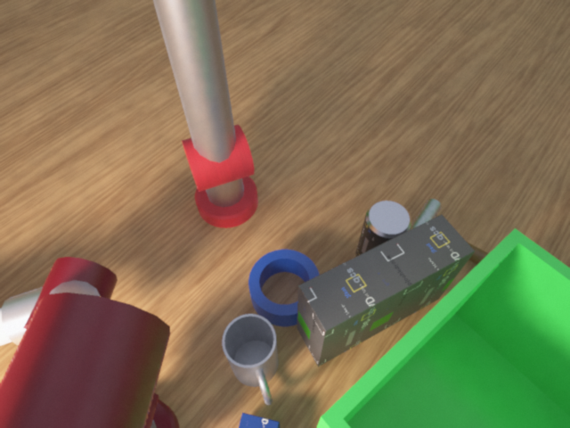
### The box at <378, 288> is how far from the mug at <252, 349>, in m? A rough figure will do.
0.23

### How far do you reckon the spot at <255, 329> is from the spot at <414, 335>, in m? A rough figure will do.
0.25

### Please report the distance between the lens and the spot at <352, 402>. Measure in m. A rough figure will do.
0.37

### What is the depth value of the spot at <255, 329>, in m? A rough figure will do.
0.58

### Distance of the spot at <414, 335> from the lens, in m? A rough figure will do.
0.40

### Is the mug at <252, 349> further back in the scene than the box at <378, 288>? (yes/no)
yes

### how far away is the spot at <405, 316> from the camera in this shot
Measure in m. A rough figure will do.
0.63

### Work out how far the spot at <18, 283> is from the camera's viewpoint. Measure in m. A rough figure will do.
0.68

